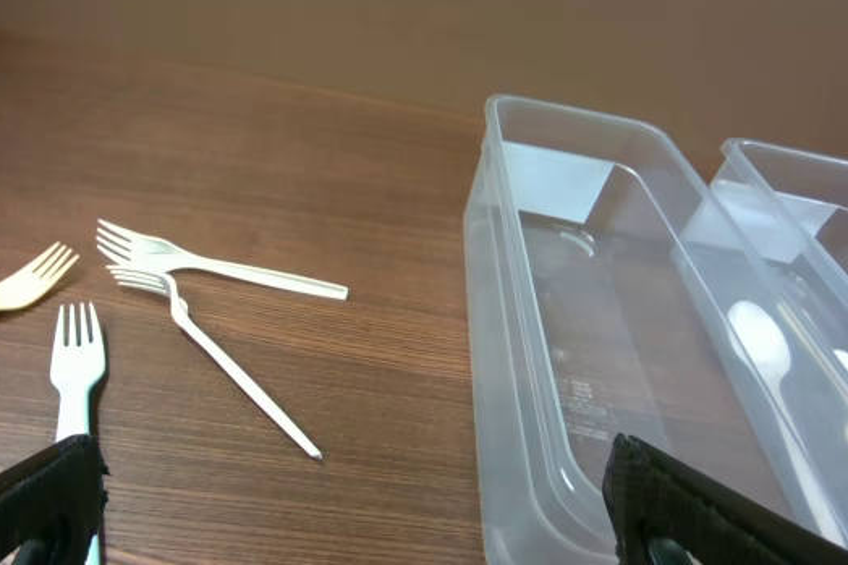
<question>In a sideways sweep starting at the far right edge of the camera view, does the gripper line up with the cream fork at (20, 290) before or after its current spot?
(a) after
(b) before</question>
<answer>(a) after</answer>
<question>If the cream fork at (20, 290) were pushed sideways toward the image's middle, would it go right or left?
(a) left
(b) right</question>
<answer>(b) right</answer>
